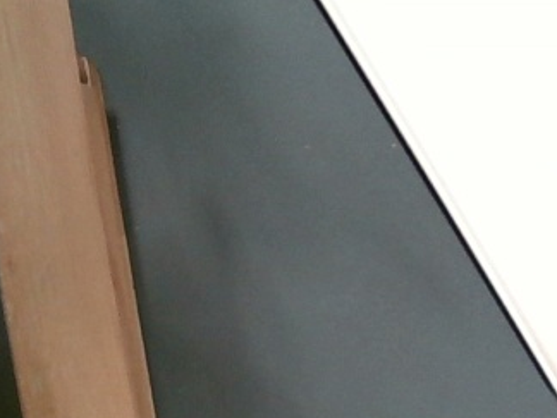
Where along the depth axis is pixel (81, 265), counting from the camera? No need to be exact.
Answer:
approximately 8 in
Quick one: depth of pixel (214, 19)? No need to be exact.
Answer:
approximately 15 in
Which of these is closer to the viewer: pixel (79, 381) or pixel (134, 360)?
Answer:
pixel (79, 381)
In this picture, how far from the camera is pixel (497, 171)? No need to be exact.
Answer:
approximately 13 in
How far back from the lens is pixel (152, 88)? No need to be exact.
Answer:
approximately 16 in
